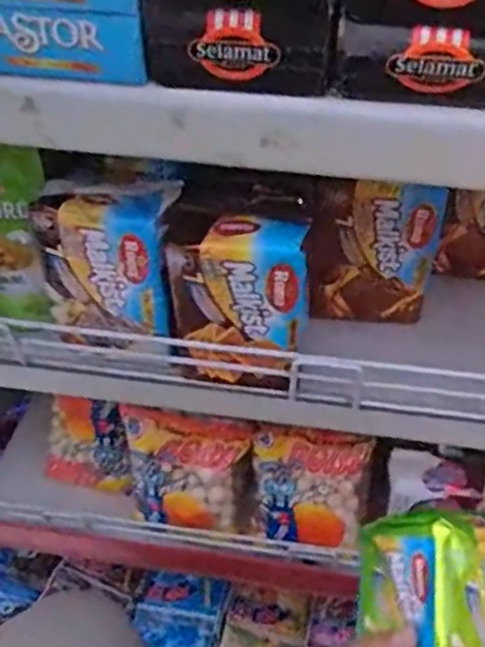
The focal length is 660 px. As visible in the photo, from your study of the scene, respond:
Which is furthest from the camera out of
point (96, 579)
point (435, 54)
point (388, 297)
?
point (96, 579)

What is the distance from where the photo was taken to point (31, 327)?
42.6cm

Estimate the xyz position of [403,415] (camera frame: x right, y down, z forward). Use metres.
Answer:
(0.105, 0.060, 0.427)

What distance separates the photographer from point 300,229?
0.359m

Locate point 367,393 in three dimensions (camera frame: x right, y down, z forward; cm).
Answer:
(8.0, 4.5, 41.6)

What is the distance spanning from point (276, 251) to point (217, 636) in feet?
1.801

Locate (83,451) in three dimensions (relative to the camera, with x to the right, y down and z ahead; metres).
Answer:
(-0.154, 0.125, 0.637)

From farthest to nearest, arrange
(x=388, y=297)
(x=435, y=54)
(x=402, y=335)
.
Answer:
(x=402, y=335) > (x=388, y=297) > (x=435, y=54)

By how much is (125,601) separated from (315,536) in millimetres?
310

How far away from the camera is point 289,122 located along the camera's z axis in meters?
0.284

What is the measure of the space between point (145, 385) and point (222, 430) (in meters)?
0.122

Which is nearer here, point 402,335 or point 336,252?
point 336,252

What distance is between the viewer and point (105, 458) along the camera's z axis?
24.87 inches

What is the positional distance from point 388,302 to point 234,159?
19.4 cm

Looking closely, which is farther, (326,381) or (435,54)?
(326,381)

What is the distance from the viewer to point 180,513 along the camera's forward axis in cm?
58.8

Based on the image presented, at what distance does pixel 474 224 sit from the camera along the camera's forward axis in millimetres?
473

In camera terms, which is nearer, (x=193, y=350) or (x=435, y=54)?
(x=435, y=54)

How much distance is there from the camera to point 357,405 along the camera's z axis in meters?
0.423

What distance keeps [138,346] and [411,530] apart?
199 millimetres

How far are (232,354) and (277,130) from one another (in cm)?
16.1

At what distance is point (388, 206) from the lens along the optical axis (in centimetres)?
40.7

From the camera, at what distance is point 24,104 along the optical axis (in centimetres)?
30.4
